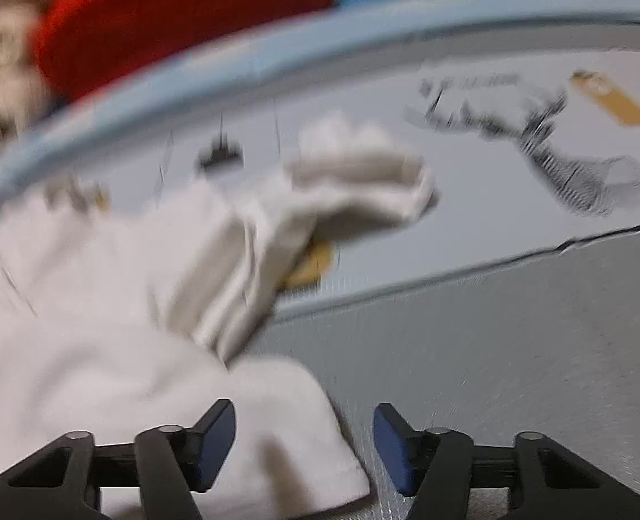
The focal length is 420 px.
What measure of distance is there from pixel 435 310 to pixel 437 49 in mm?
418

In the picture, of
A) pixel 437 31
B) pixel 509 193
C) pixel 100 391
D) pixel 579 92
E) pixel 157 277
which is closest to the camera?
pixel 100 391

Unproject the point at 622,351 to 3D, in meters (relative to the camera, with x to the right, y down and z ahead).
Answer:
(0.183, 0.048, 0.202)

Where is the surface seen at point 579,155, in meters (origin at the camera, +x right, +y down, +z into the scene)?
(0.231, -0.100, 0.319)

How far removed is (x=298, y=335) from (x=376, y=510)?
120 mm

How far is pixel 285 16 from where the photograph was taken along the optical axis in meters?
0.671

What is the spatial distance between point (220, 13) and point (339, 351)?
2.147 ft

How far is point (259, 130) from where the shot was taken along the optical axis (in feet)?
1.492

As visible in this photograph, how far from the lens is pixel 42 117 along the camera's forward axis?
681mm

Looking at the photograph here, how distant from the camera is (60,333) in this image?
247mm

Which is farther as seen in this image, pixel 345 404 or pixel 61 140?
pixel 61 140

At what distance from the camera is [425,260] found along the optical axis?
281 mm

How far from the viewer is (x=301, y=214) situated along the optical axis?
10.19 inches

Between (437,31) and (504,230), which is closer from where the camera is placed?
(504,230)

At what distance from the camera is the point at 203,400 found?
0.198 m

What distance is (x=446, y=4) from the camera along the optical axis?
0.581 meters

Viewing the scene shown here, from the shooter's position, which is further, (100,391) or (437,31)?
(437,31)

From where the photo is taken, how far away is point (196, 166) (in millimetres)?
437

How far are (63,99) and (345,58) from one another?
0.578 meters

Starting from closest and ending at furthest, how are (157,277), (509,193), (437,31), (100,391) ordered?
(100,391) → (157,277) → (509,193) → (437,31)

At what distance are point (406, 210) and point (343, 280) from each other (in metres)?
0.076

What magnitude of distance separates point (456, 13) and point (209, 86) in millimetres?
389

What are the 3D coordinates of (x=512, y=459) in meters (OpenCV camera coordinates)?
(0.042, 0.041, 0.076)
